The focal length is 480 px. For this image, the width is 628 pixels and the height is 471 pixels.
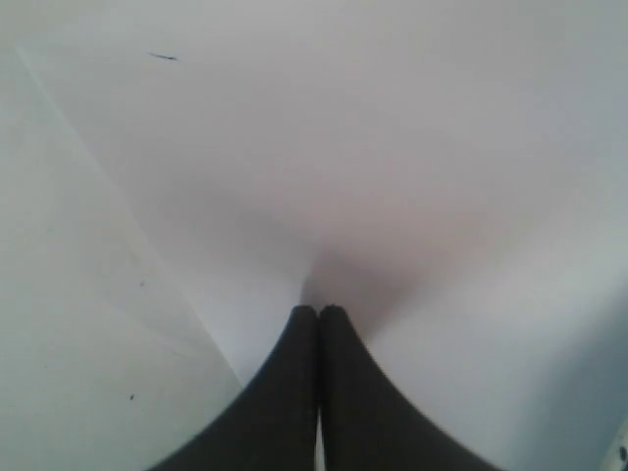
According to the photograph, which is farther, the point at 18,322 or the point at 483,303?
the point at 483,303

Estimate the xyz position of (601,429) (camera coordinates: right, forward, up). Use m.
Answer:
(0.077, 0.129, -0.057)

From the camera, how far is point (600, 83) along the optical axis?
6.76 inches

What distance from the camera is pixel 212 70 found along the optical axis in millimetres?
143

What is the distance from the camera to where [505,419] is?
4.96 inches

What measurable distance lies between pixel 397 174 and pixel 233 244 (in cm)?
5.3

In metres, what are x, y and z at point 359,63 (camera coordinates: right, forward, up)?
(0.015, 0.155, 0.048)

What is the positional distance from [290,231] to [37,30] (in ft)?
0.296

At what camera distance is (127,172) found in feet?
0.425

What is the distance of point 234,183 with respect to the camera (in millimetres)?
134

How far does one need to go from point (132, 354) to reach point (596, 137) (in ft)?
0.515

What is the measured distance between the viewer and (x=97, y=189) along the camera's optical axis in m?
0.127

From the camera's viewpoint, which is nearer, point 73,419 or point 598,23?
point 73,419

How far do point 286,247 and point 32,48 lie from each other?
0.089 m

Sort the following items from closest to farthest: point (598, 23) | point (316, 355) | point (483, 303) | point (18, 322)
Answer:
point (316, 355)
point (18, 322)
point (483, 303)
point (598, 23)

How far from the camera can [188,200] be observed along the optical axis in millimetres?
130

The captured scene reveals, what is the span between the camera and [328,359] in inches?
3.56

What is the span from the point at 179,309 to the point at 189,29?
0.271 ft

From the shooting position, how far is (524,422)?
126 mm

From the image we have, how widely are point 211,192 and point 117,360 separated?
4.8cm

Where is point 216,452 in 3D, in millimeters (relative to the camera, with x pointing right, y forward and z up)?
(-12, 62, -30)

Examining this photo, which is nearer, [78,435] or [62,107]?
[78,435]

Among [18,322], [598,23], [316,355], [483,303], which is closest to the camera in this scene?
[316,355]
